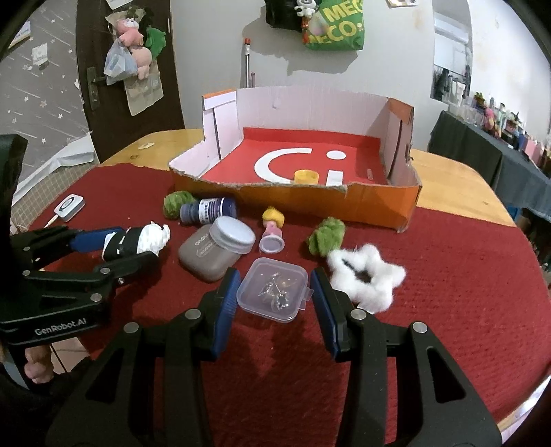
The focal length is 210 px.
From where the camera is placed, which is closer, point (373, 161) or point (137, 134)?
point (373, 161)

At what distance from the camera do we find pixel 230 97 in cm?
32.4

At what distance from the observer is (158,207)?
246 mm

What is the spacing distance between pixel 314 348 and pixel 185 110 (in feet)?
5.877

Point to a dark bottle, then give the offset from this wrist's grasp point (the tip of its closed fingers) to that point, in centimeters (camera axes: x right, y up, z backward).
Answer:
[210,210], offset (-6.2, 4.5, -6.9)

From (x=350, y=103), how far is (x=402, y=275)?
0.958 feet

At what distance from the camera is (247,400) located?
0.091 metres

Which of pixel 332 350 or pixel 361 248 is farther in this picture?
pixel 361 248

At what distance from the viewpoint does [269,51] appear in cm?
100.1

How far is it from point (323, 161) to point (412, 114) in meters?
0.163

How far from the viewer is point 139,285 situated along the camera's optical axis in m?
0.157

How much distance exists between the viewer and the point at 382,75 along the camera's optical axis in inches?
35.65

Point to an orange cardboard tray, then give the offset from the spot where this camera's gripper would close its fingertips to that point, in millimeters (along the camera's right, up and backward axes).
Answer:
[344, 203], offset (63, 51, -55)

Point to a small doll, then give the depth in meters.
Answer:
(273, 227), 0.185 meters

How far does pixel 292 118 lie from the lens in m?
0.350

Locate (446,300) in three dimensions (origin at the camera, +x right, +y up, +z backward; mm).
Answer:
(146, -69, -125)

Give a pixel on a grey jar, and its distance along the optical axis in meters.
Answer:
(214, 253), 0.161 meters

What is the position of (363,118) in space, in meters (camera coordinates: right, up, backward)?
(0.152, 0.172, -0.308)

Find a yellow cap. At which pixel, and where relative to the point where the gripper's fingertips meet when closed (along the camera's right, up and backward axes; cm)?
(307, 177), offset (4.0, 8.8, -13.0)

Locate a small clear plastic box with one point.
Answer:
(272,291)

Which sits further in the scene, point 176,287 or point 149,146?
point 149,146

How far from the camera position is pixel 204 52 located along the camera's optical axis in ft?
3.546

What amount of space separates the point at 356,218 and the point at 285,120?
244 millimetres
